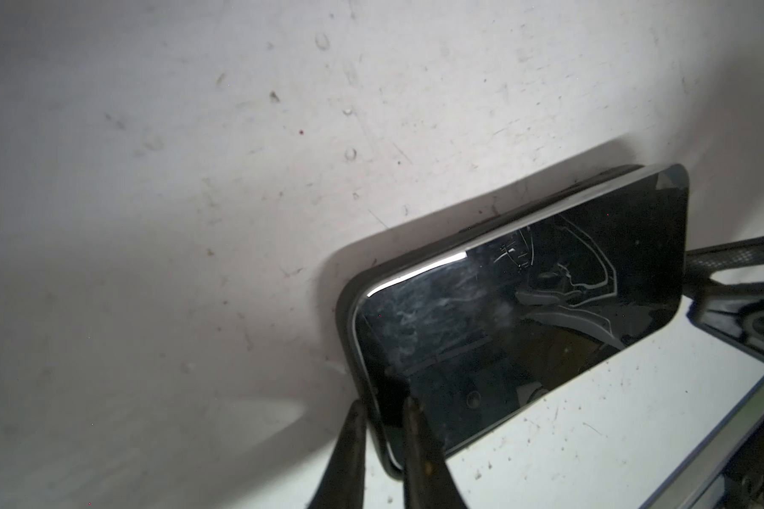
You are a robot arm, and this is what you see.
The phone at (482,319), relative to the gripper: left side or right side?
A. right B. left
A
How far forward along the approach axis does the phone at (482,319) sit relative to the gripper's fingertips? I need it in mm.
15 mm
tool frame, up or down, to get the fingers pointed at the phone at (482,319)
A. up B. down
A
